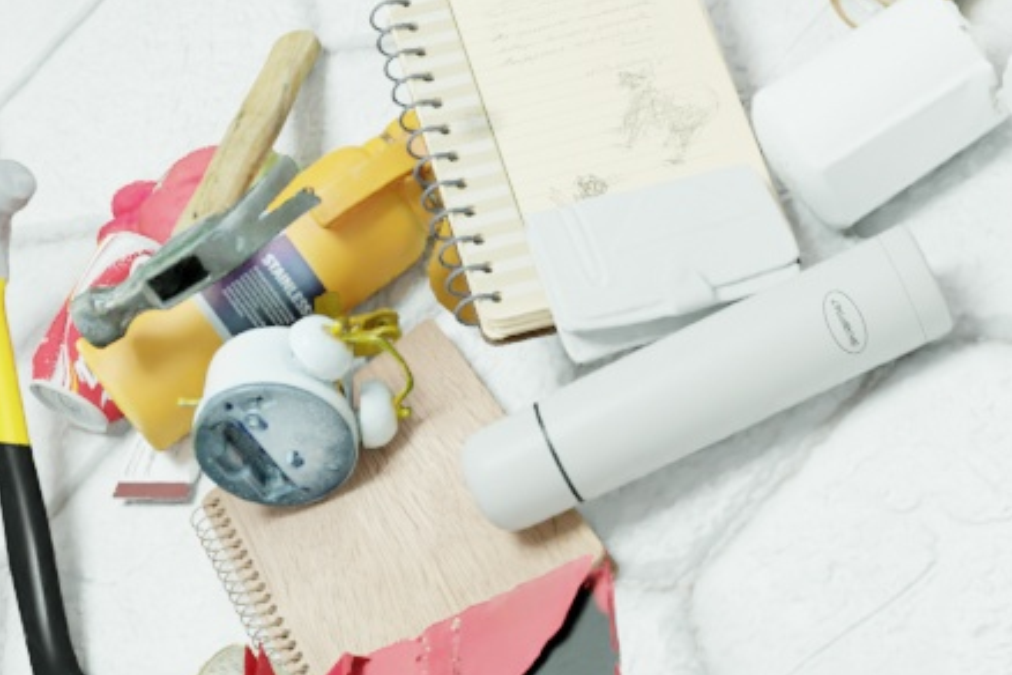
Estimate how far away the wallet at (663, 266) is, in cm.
97.8
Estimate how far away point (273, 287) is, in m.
1.104
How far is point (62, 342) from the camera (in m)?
1.193
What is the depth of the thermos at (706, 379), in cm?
95.4
